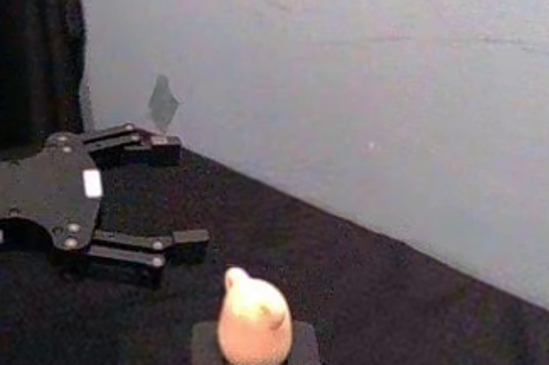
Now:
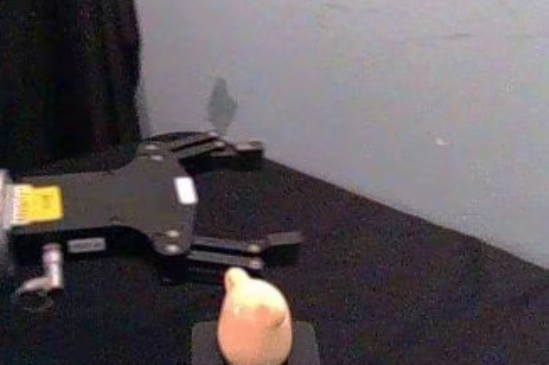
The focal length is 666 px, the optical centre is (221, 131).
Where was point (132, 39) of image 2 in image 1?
[77, 34]
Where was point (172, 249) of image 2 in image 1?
[71, 244]
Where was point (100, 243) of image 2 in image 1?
out of view
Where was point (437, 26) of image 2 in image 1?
[369, 29]
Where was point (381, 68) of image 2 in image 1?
[316, 70]
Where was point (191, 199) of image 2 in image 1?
[97, 192]
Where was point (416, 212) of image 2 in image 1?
[347, 216]
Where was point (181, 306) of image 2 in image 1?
[98, 305]
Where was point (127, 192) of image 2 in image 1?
[30, 184]
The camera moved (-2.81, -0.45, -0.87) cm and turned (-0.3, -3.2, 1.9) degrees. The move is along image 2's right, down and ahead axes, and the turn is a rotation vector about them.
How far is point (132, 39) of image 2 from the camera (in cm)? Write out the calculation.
Same point in image 1: (77, 34)
Lens distortion: small
Corrected for the turn = (77, 34) rotated by (0.3, 3.2, -1.9) degrees = (112, 36)
Parallax in x = 112 − 132 = -20 px
Pixels from centre = 112 − 221 = -109 px
Depth = (focal length × move right − pixels from centre × move ahead) / parallax = (666 × (-2.81) − (-109) × (-0.87)) / (-20) = (-1871.46 − 94.83) / (-20) = -1966.29 / (-20) = 98.3 cm
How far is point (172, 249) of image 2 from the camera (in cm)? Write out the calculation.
Same point in image 1: (71, 244)
Lens distortion: small
Corrected for the turn = (71, 244) rotated by (0.3, 3.2, -1.9) degrees = (113, 243)
Parallax in x = 113 − 172 = -59 px
Pixels from centre = 113 − 221 = -108 px
Depth = (focal length × move right − pixels from centre × move ahead) / parallax = (666 × (-2.81) − (-108) × (-0.87)) / (-59) = (-1871.46 − 93.96) / (-59) = -1965.42 / (-59) = 33.3 cm
